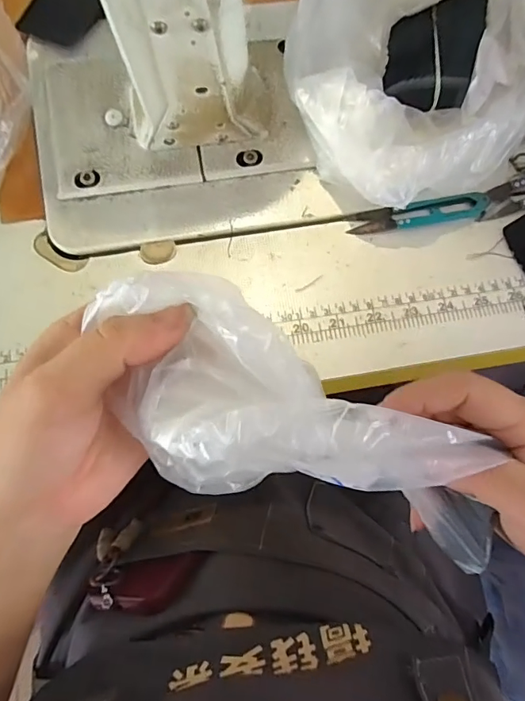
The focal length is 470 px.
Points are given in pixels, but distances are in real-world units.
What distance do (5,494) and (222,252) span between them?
0.214 metres

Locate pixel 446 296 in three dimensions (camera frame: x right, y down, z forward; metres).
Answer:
(0.130, -0.037, 0.320)

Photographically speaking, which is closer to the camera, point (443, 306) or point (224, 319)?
point (224, 319)

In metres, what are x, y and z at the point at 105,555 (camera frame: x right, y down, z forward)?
(-0.122, 0.161, 0.375)

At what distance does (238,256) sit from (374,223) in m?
0.101

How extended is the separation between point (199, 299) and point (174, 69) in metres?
0.172

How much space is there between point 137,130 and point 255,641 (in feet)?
1.129

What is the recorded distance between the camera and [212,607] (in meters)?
0.316

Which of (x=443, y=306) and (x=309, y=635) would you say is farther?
(x=443, y=306)

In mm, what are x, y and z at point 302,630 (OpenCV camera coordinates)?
(25, 170, 276)

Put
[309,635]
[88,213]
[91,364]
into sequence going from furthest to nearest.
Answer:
[88,213] → [309,635] → [91,364]

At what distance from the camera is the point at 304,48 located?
12.41 inches

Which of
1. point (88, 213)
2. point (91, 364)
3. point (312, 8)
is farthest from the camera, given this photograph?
point (88, 213)

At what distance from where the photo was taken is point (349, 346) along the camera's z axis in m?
0.313

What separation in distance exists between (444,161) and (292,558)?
29.1cm

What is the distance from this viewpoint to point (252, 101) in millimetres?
329

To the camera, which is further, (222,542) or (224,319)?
(222,542)

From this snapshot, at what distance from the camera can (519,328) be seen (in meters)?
0.308

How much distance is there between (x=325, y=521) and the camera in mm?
395

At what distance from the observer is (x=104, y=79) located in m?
0.354

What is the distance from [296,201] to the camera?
13.61 inches

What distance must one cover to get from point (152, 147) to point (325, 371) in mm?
196

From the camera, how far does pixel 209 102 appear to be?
11.99 inches
